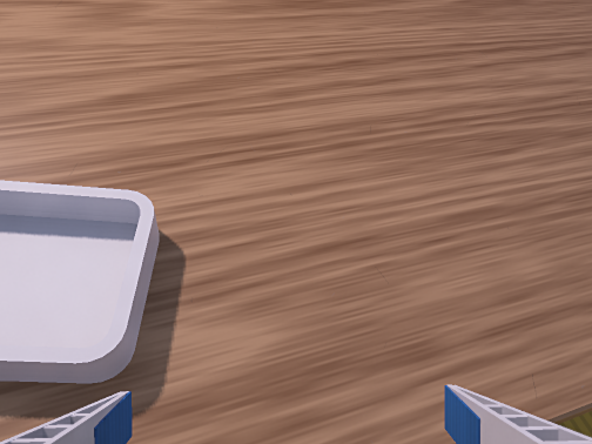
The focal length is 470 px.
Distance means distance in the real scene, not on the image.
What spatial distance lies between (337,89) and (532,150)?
17.6cm

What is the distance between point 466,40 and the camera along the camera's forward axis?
1.662 feet

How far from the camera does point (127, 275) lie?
246 mm

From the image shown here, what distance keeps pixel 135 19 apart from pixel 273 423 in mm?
396

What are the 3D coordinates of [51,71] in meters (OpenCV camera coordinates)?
(-0.199, -0.122, 0.390)

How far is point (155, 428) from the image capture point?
0.222 metres

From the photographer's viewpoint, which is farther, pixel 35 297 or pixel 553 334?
pixel 553 334

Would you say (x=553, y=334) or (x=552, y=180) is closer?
(x=553, y=334)

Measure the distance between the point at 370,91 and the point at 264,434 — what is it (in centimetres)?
31.0

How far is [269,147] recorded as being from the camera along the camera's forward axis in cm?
36.1

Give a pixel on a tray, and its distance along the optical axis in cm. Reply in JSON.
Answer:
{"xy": [37, 280], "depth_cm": 26.3}

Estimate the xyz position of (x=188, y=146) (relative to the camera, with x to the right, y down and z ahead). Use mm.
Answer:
(-80, -56, 351)

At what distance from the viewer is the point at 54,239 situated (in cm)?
28.2

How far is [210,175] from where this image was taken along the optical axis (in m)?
0.334

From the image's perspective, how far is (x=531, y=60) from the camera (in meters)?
0.496

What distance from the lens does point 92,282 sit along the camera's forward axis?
26.6 centimetres

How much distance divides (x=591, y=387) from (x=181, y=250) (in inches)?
10.03
